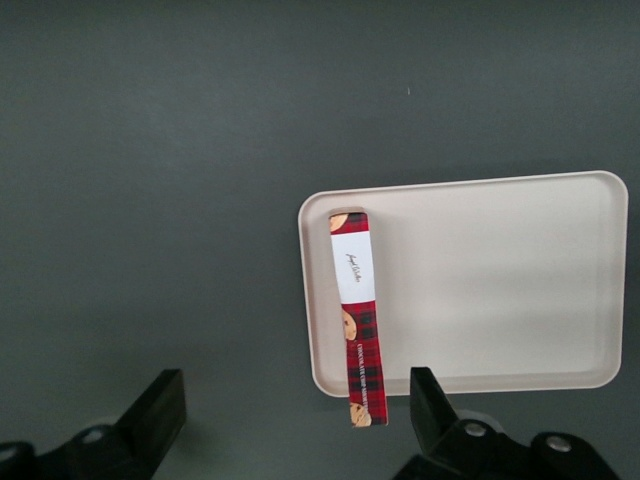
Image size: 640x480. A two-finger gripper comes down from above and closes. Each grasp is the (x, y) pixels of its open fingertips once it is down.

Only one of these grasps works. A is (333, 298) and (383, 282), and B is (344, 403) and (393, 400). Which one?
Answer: A

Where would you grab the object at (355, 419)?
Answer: [[334, 316], [385, 312]]

